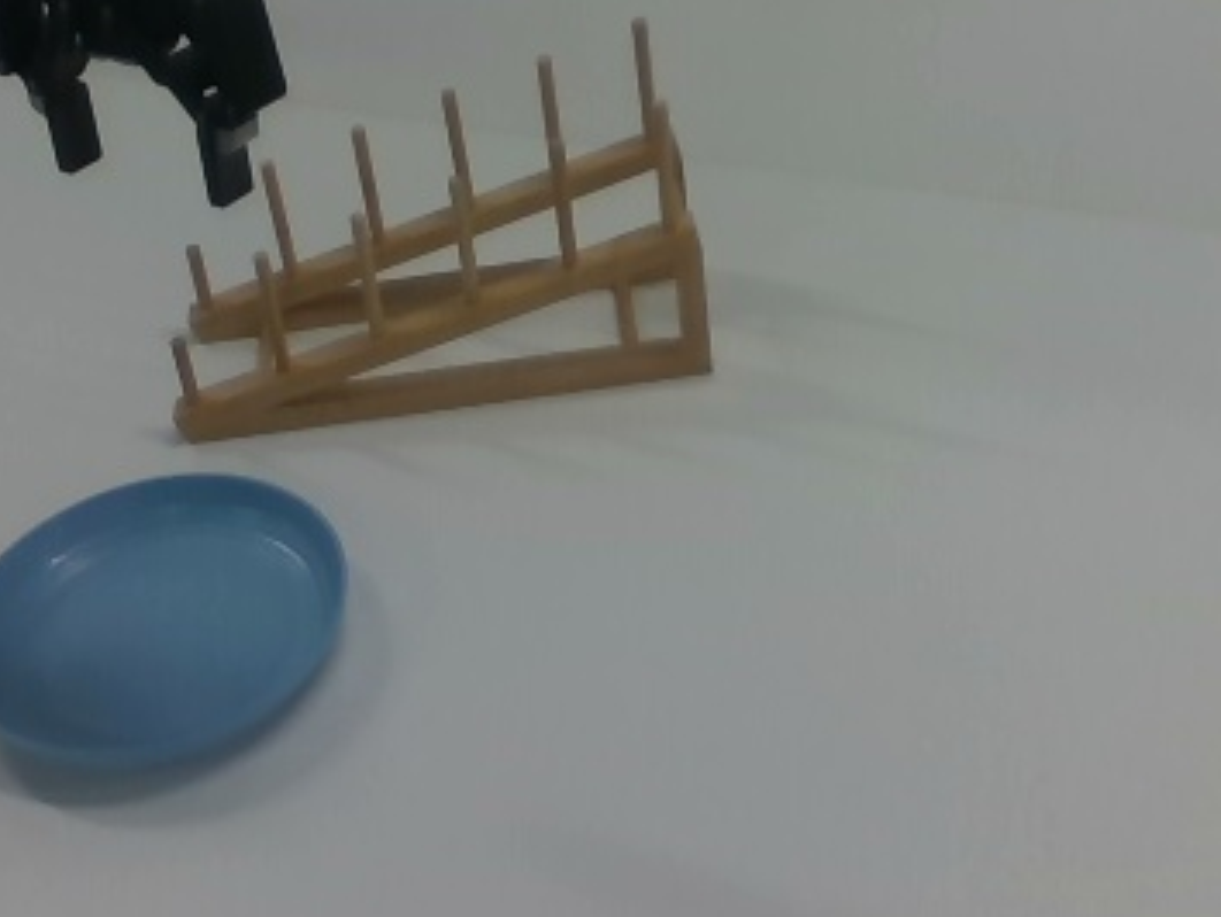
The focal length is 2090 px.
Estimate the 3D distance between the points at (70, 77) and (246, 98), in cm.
12.0
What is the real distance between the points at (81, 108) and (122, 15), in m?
0.091
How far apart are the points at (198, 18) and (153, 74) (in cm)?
3.7
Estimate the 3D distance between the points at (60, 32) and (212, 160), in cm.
8.5
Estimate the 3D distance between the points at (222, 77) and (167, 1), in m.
0.038
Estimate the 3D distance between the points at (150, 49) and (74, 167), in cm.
10.4
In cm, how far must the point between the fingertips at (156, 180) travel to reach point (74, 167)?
4.4
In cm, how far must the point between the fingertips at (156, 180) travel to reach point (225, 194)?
5.0
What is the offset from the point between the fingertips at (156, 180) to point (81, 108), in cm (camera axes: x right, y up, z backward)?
-3.6, 3.2, -1.6
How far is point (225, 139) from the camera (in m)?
0.856
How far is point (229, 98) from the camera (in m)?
0.835
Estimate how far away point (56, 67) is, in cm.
89.3
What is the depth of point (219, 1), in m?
0.819
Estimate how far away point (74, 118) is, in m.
0.920
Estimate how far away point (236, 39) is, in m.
0.828
